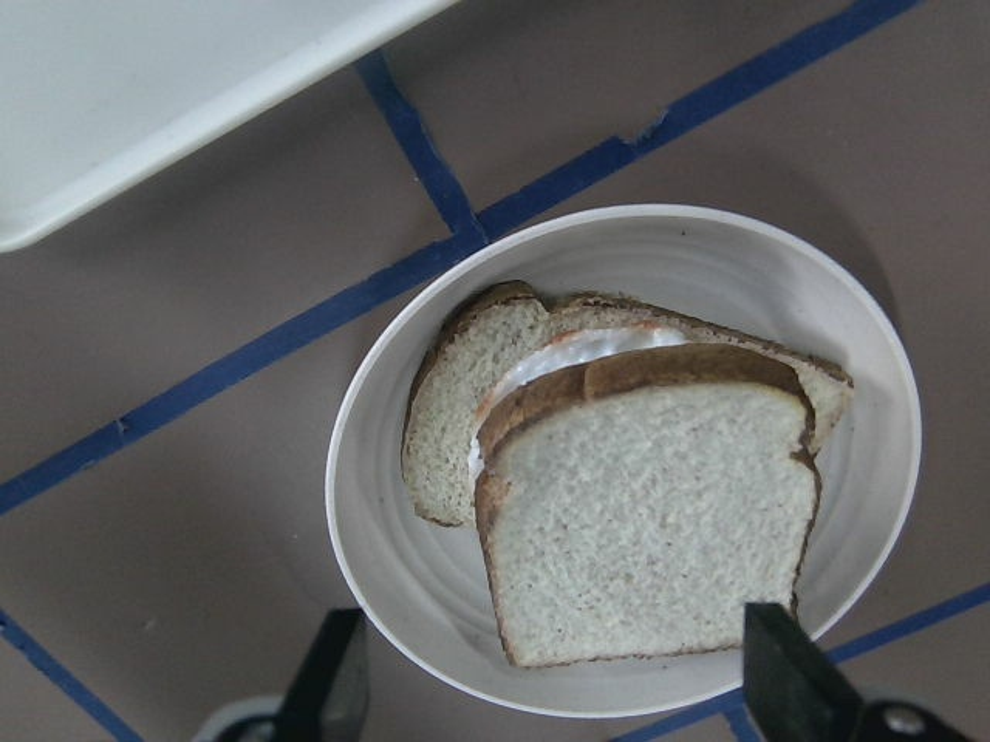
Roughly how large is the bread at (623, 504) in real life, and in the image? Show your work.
Actual span ≈ 10.4 cm
Edge pixels: (478, 517), (819, 487)
Apparent span = √((819 − 478)² + (517 − 487)²) = 342 px
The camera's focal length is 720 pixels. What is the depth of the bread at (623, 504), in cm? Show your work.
Distance = focal length × actual span ÷ apparent span = 720 × 10.4 ÷ 342 = 21.9 cm
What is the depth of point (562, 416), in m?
0.20
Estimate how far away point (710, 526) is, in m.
0.22
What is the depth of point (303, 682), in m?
0.12
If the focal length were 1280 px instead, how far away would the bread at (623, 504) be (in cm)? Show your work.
Distance = focal length × actual span ÷ apparent span = 1280 × 10.4 ÷ 342 = 38.9 cm
